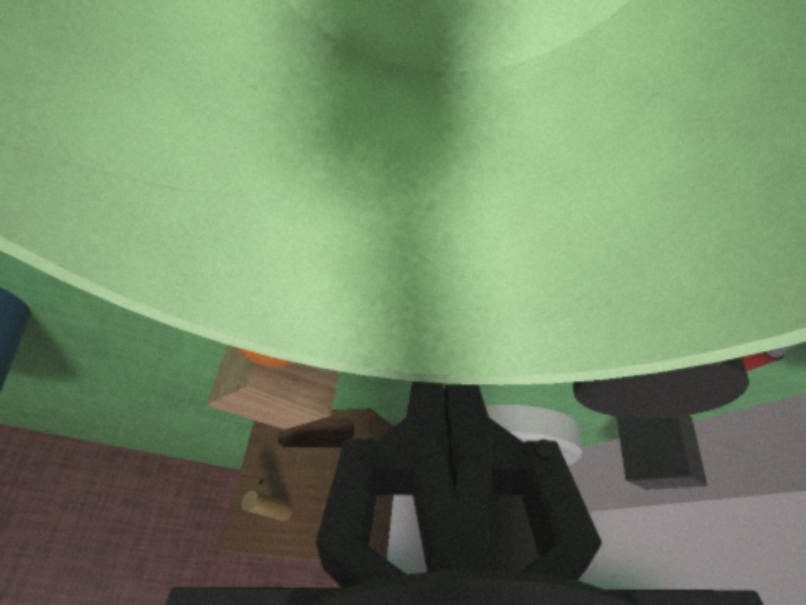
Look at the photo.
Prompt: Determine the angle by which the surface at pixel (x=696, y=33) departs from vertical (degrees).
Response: 13

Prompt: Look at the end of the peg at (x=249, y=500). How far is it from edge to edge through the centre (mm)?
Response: 11

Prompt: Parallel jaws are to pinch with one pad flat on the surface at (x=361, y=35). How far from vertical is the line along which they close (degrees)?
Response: 0

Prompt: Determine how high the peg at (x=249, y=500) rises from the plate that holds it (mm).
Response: 37

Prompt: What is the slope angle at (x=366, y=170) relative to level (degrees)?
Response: 80

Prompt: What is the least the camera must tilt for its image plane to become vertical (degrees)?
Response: 31

